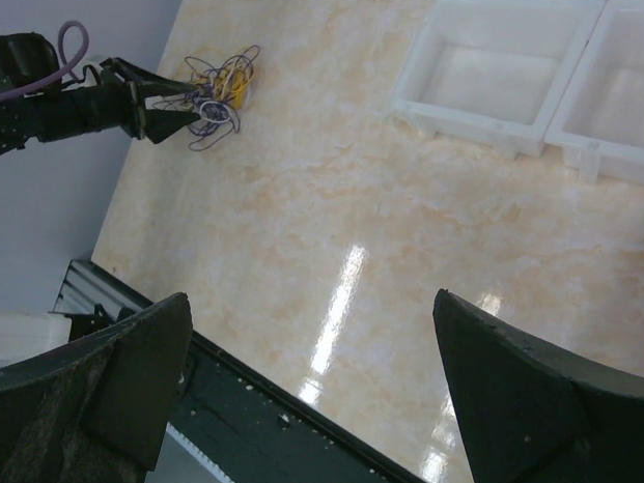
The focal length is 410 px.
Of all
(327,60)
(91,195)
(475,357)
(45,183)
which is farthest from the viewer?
(91,195)

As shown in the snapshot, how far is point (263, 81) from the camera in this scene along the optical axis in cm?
60.8

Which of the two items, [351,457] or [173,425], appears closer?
[351,457]

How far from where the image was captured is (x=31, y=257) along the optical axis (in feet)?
2.41

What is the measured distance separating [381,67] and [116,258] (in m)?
0.55

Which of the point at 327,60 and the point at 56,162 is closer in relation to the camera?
the point at 327,60

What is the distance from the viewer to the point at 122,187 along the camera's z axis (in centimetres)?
75.1

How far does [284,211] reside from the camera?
0.54 meters

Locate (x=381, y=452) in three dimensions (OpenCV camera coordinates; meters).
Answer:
(0.062, 0.221, 0.421)

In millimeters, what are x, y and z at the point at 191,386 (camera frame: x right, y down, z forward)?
(-184, 203, 568)

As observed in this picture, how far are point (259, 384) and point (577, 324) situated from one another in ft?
1.19

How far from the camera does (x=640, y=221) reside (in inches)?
13.50

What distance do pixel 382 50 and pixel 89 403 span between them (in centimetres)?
52.2

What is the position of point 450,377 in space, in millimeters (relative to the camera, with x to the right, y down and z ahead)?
(42, 44, 131)

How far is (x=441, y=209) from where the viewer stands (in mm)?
435

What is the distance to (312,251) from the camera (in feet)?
1.67

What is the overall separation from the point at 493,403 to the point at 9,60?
585 mm

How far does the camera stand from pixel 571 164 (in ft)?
1.20

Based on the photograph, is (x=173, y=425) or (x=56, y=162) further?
(x=56, y=162)

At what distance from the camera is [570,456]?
0.230 ft

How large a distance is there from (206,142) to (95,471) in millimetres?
618

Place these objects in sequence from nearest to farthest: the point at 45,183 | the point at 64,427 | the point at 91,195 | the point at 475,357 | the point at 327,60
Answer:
the point at 64,427 < the point at 475,357 < the point at 327,60 < the point at 45,183 < the point at 91,195

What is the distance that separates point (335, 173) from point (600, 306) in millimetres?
313
